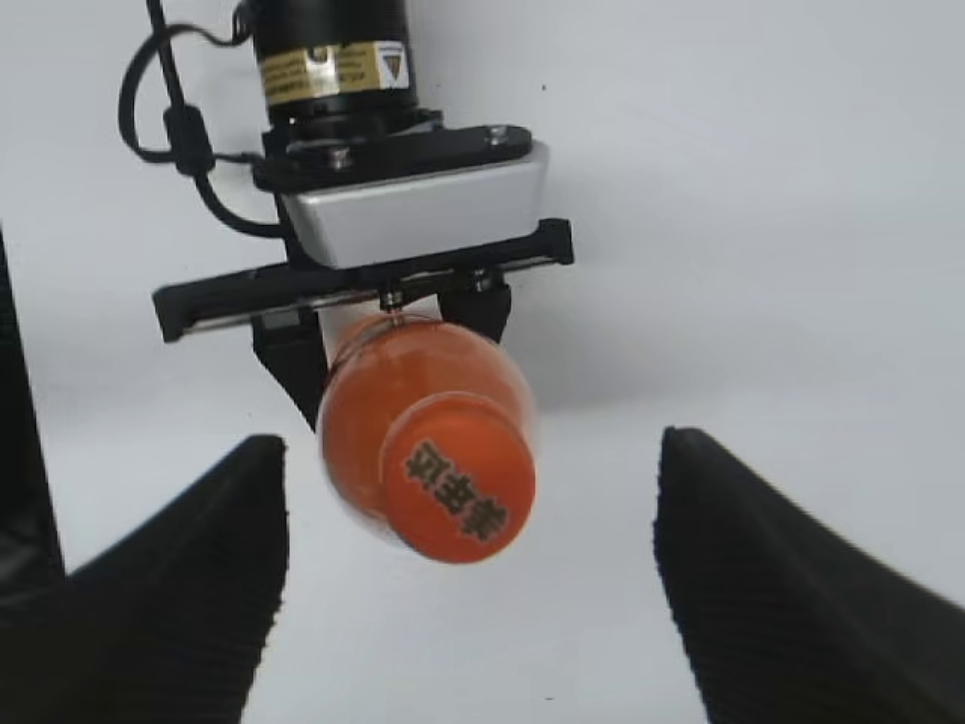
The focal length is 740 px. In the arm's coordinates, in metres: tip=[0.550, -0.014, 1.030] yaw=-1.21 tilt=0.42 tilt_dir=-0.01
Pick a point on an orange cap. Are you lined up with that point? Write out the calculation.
Orange cap: pixel (456, 480)
Going straight down, the gripper lands at: (456, 460)
Gap right in the picture ≈ 0.000 m
Gap up in the picture ≈ -0.004 m
Picture right, in the arm's axes = (cos(yaw), sin(yaw)) = (cos(-1.21), sin(-1.21)) = (0.353, -0.936)
Picture up, in the arm's axes = (-sin(yaw), cos(yaw)) = (0.936, 0.353)
Move = gap right * picture right + gap up * picture up = 0.000 * (0.353, -0.936) + (-0.004) * (0.936, 0.353) = (-0.004, -0.001) m
New position = tip + move = (0.550, -0.014) + (-0.004, -0.001) = (0.546, -0.015) m
Length of the move = sqrt((-0.004)^2 + (-0.001)^2) = 0.004 m
Lined up (within 0.02 m)? 0.004 < 0.02, so yes
